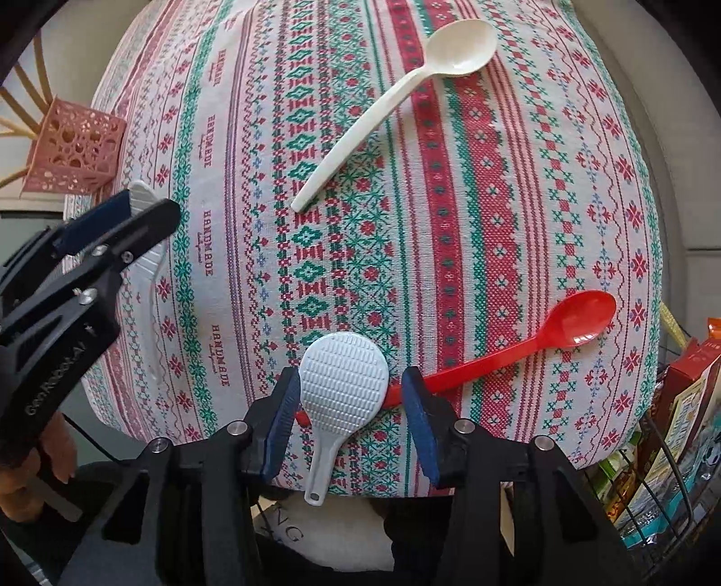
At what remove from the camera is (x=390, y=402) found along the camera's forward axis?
0.14 metres

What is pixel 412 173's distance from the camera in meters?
0.12

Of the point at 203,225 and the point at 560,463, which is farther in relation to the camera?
the point at 203,225

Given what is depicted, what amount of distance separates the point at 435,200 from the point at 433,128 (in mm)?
40

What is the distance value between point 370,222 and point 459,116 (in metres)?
0.07

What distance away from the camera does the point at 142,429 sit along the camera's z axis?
0.20 metres

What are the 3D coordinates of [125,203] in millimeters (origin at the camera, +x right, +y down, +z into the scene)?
(-122, -55, 104)

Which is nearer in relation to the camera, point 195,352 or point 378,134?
point 378,134

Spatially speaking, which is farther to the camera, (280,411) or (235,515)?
(280,411)

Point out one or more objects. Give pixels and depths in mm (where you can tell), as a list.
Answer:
- pink holder (75, 147)
- cream spoon (389, 105): 106 mm
- small white paddle (340, 388): 135 mm
- larger paddle (144, 199): 104 mm

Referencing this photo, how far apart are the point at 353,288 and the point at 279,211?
0.06m

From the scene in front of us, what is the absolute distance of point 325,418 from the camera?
0.14 m

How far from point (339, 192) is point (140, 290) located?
0.17 metres

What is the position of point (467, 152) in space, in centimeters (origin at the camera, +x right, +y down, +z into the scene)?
(5.6, -7.4, 11.2)

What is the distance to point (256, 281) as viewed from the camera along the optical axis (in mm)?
146

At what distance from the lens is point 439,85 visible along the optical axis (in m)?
0.11

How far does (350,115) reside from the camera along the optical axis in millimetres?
122

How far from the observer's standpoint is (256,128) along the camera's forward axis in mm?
134
